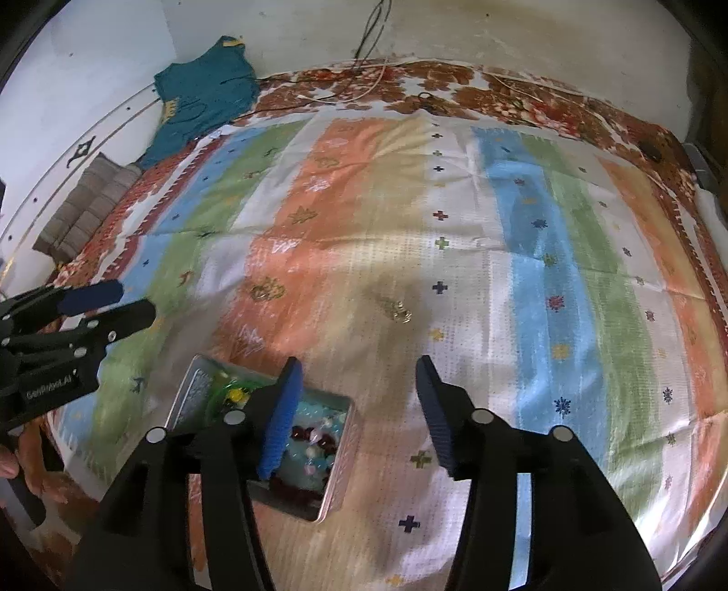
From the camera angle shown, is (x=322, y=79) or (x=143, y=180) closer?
(x=143, y=180)

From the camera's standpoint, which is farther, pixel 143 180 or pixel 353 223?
pixel 143 180

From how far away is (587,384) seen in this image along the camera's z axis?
21.1 centimetres

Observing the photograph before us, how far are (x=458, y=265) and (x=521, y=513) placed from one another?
0.871 ft

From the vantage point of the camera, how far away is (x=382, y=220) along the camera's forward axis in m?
0.349

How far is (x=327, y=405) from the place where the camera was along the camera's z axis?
207mm

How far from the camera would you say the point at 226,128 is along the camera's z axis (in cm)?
62.7

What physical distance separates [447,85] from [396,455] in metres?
0.859

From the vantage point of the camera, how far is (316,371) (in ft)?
0.842

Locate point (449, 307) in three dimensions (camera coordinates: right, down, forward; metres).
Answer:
(0.087, 0.010, 0.276)

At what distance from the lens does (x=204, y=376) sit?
0.694 feet

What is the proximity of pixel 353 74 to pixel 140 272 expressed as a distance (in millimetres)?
829

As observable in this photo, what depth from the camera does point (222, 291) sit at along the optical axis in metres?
0.316

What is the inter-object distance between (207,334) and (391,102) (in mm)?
676

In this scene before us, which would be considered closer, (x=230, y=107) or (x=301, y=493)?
(x=301, y=493)

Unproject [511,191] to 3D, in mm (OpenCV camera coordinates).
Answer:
(229, -165, 368)

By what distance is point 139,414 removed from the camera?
9.03 inches

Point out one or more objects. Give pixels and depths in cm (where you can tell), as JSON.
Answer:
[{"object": "tiny charm", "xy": [401, 314], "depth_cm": 27.9}, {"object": "bead strand", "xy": [314, 437]}]
